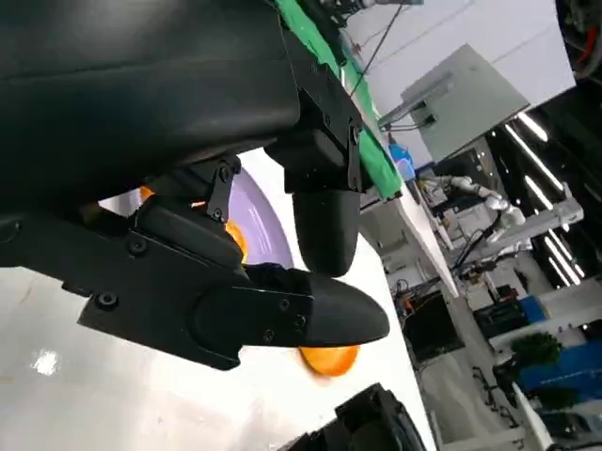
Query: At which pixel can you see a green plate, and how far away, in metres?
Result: no green plate in this image
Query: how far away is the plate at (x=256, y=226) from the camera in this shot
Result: around 0.41 m
